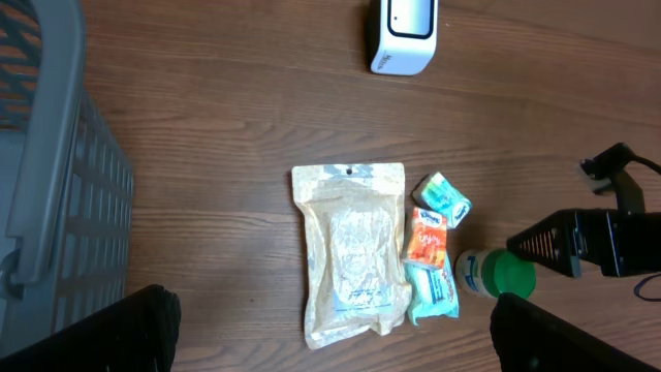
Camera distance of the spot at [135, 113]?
42.2cm

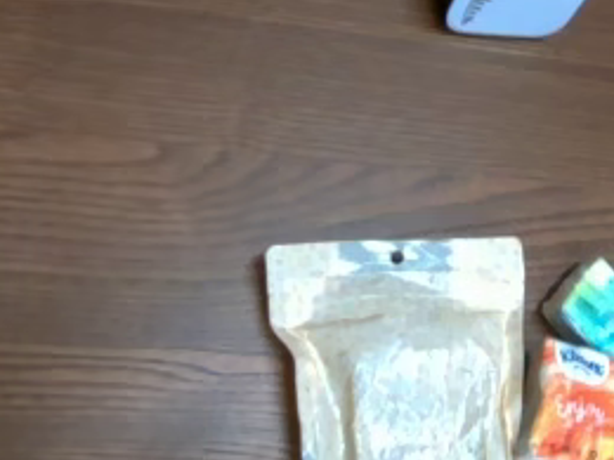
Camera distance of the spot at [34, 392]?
41.8cm

